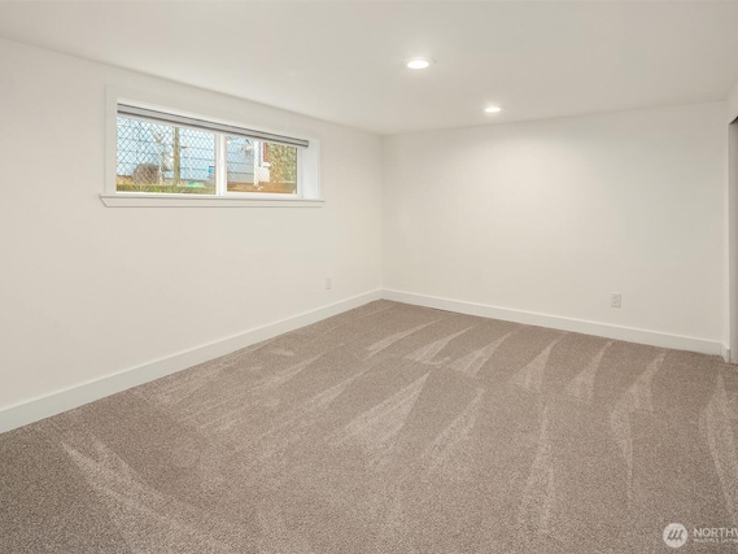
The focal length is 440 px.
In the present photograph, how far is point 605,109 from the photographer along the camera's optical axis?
3.72 meters

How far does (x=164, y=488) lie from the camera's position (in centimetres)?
186

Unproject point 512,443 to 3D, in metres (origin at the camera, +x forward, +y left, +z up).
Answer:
(2.23, -0.73, -0.85)

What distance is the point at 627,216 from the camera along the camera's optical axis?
3843 mm

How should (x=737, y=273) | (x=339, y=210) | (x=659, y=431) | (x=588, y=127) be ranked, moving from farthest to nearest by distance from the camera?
(x=339, y=210) > (x=588, y=127) > (x=737, y=273) > (x=659, y=431)

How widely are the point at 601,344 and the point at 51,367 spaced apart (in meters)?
4.08

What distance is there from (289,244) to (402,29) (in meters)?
2.38

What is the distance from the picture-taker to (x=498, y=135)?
4.47m

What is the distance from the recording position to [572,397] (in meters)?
2.75

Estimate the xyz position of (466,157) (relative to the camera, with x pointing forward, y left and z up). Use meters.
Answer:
(4.72, -1.05, 1.29)

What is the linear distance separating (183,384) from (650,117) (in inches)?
166

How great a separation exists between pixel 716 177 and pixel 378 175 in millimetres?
3252

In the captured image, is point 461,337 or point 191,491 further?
point 461,337

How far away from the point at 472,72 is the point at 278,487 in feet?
8.48

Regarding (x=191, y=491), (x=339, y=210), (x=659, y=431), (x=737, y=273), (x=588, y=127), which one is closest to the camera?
(x=191, y=491)

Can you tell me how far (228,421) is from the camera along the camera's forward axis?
2455 millimetres

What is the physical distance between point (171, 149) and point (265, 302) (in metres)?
1.46

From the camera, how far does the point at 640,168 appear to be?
374 cm

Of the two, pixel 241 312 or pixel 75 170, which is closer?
pixel 75 170

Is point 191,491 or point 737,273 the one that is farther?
point 737,273

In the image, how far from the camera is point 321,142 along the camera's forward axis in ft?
14.3

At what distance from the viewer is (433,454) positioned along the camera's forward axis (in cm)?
213

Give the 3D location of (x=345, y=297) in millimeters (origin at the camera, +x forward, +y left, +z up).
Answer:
(4940, 267, -237)
